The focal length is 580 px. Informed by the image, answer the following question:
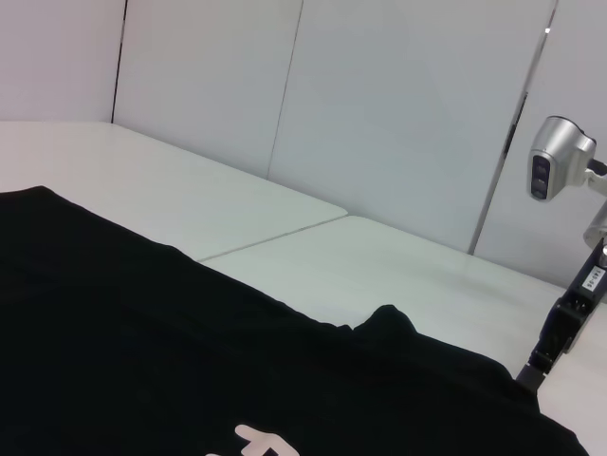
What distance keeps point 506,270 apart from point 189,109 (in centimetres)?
65.4

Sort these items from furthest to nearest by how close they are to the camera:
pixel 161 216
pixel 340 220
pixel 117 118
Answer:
pixel 117 118, pixel 340 220, pixel 161 216

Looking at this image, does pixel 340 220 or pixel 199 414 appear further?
pixel 340 220

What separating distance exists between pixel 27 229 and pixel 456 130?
0.598 meters

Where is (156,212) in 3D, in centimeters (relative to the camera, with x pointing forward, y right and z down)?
(75.3, -18.3, -2.6)

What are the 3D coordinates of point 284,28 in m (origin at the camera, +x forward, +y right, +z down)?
(0.991, -0.022, -0.348)

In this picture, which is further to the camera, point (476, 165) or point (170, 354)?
point (476, 165)

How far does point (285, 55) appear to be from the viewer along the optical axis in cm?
99.8

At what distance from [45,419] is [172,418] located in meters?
0.074

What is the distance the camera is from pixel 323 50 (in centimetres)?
95.9

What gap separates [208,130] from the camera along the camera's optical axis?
1112 millimetres

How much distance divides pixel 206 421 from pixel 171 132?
2.859 feet

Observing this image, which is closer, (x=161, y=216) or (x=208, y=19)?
(x=161, y=216)

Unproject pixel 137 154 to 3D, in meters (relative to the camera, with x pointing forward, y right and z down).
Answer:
(1.023, -0.282, -0.137)

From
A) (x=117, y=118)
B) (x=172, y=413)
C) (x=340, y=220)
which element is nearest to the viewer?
(x=172, y=413)

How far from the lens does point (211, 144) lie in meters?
1.114

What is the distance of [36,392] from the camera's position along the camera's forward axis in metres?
0.364

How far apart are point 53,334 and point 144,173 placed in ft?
1.723

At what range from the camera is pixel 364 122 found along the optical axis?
0.941m

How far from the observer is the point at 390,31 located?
89.6 cm

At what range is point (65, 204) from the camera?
0.690 m

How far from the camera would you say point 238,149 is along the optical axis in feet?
3.553

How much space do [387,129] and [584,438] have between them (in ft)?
1.888
